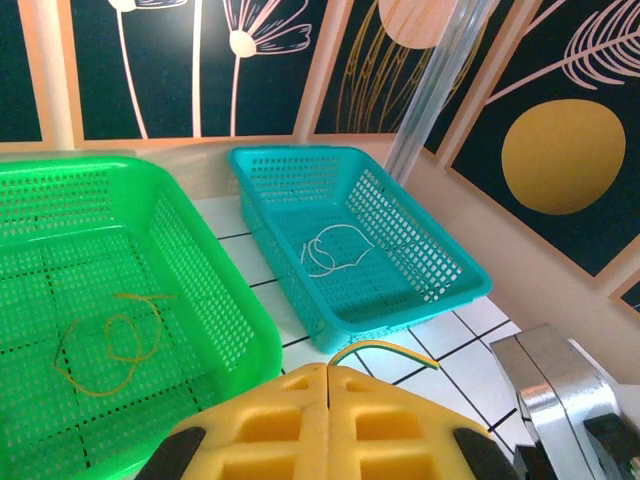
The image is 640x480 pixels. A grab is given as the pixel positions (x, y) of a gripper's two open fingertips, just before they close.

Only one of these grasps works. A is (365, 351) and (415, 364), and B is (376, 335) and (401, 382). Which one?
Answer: B

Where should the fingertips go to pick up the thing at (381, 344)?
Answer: [[388, 338], [402, 380]]

